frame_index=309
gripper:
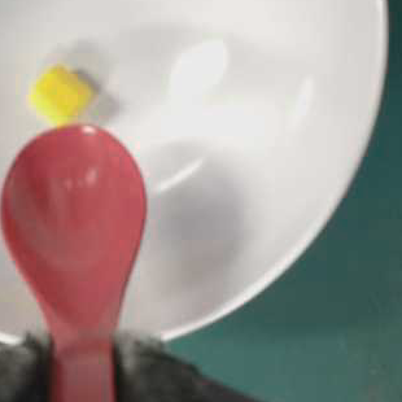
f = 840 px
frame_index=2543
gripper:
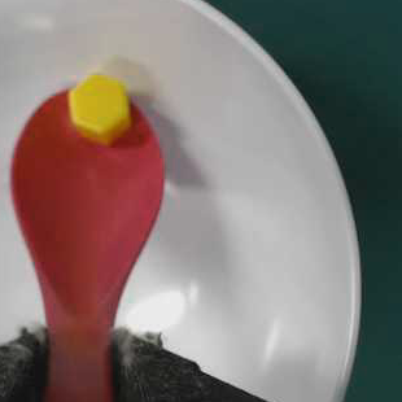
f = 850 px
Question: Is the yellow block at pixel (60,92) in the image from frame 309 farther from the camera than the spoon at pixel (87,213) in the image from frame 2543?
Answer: Yes.

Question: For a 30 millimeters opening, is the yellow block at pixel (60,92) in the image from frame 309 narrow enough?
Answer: Yes.

